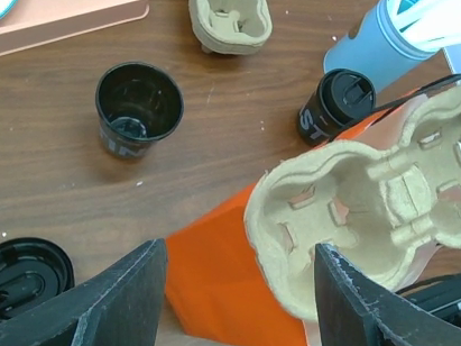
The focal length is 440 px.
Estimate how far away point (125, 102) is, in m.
0.503
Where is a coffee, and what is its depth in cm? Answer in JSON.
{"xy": [340, 105], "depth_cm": 55.6}
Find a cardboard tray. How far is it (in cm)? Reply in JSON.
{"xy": [402, 188], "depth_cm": 28.5}
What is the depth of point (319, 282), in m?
0.139
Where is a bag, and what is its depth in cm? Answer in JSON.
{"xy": [222, 283], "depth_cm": 35.1}
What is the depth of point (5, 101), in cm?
48.6
